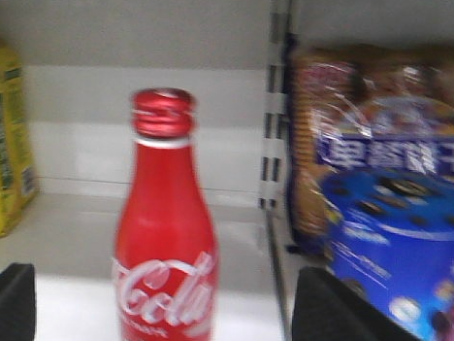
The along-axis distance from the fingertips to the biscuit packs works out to 284 mm.
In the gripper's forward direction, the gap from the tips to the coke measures 87 mm.
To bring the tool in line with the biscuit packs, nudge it right.
